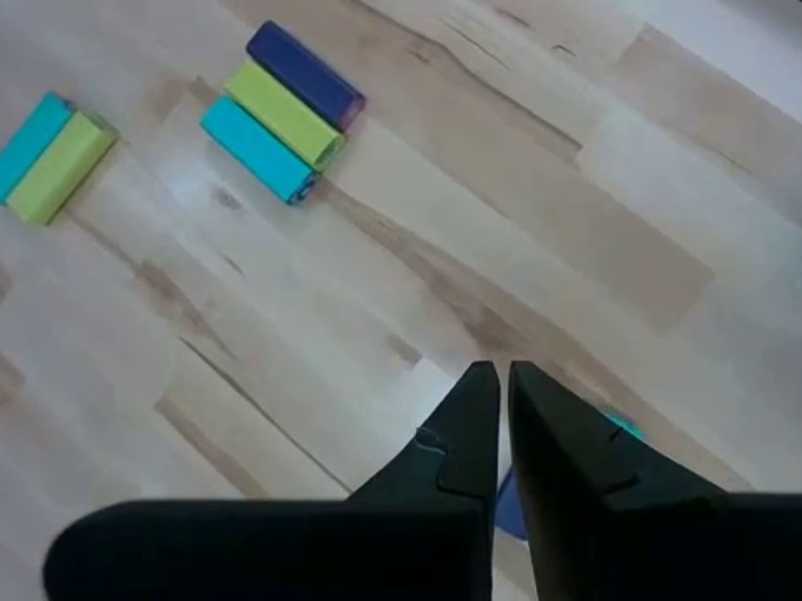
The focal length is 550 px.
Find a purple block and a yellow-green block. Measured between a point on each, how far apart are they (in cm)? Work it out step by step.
Purple block: at (279, 52), depth ≈ 31.3 cm
Yellow-green block: at (67, 161), depth ≈ 33.3 cm
Gap across the image ≈ 15.0 cm
Depth gap = 33.3 - 31.3 = 2.0 cm
Straight-line distance = √(gap across the image² + depth gap²) = √(15.0² + 2.0²) = 15.1 cm
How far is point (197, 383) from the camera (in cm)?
32.4
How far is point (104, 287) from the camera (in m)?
0.34
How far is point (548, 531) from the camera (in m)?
0.08
